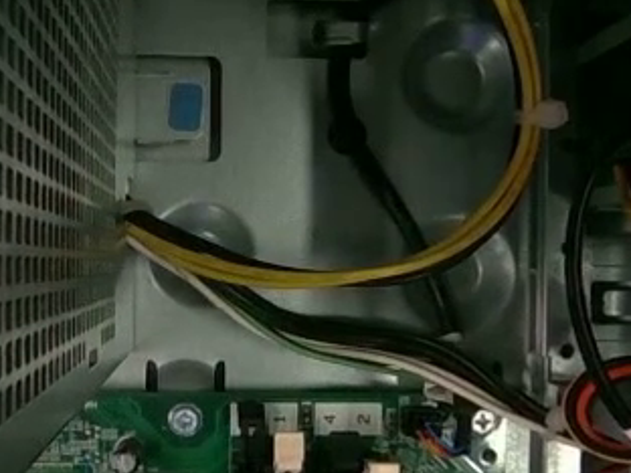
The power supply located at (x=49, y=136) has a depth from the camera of 9.4 cm.
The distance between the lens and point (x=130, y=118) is 18.8 cm.
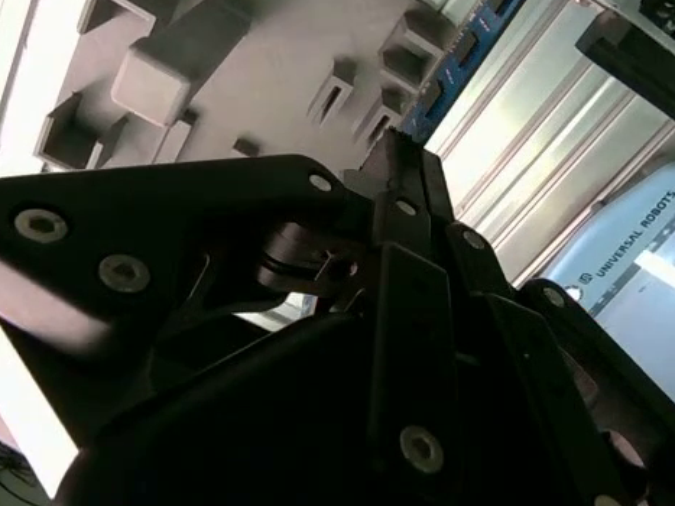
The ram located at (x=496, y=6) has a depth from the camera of 15.6 cm.
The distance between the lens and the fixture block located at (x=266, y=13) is 34.6 cm.
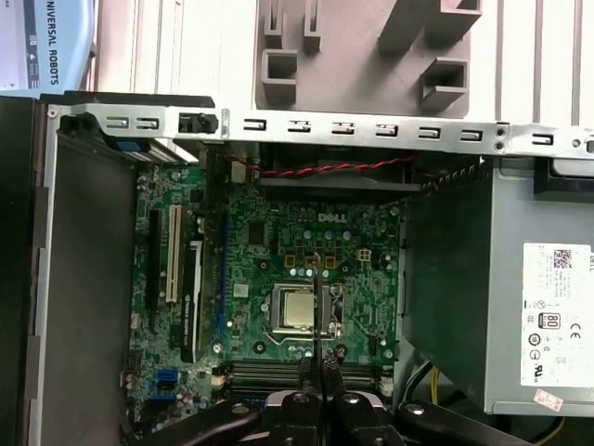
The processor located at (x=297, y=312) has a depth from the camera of 33.2 cm.
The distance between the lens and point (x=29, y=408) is 18.2 cm.
